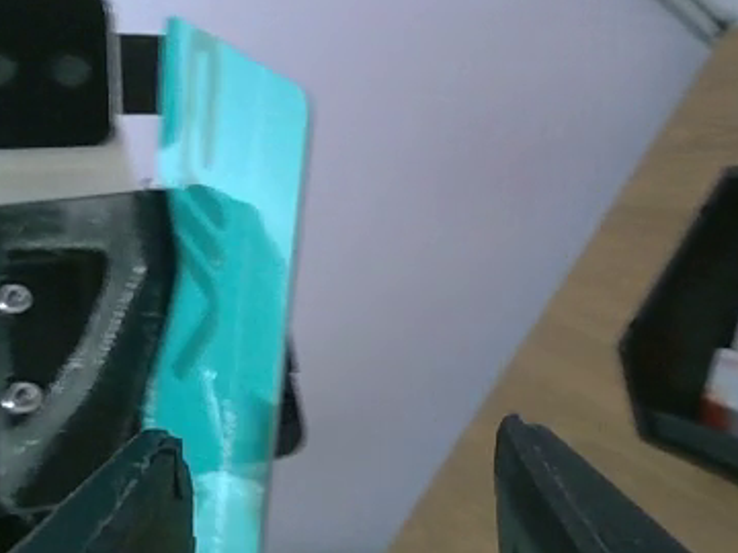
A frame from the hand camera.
does the surface at <236, 3> sit further than 50 centimetres away from the lens
Yes or no?
yes
does the surface at <630, 68> sit further than 100 centimetres away from the lens
Yes or no?
no
does the surface at <242, 25> sit further than 100 centimetres away from the lens
Yes or no?
no
does the surface at <152, 37> sit further than 11 centimetres away from the lens
Yes or no?
yes
does the surface at <388, 205> sit further than 48 centimetres away from the lens
Yes or no?
yes
does the surface at <367, 261> sit further than 46 centimetres away from the lens
Yes or no?
yes
